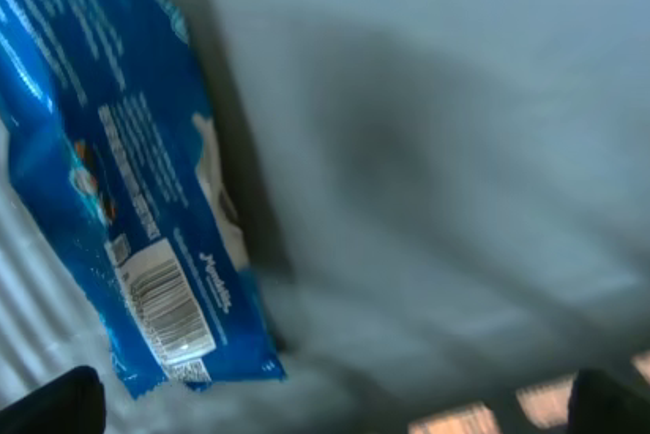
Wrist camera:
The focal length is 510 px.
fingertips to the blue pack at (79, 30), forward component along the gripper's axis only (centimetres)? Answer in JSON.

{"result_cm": 5.5}

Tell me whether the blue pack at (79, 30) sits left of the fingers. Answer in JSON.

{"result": true}

